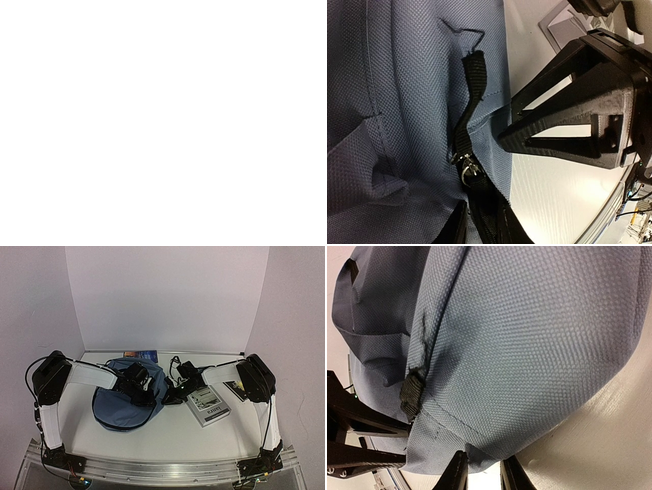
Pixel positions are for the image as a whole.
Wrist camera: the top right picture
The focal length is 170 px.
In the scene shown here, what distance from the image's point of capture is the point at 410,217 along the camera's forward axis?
8.3 centimetres

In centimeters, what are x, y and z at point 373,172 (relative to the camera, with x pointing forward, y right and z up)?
(6.8, -5.3, -2.6)

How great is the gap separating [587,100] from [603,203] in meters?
0.353

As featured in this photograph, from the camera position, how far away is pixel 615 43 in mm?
77

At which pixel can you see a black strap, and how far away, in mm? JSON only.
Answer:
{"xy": [473, 76], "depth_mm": 85}

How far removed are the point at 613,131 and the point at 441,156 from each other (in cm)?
9.4

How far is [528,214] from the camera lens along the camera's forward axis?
159mm

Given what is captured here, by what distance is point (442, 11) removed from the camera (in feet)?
0.227

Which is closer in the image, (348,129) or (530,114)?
(348,129)

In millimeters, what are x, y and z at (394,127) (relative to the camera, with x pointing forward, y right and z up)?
(74, -42, -4)

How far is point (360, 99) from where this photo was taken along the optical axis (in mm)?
64

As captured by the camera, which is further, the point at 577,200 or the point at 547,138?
the point at 577,200

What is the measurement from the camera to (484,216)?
90 mm

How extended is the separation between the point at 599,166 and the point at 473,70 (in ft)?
0.306

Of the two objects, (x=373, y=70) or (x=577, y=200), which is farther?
(x=577, y=200)

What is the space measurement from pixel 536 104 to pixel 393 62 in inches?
4.73

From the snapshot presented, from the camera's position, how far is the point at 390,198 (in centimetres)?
7.3

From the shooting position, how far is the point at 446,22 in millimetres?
73
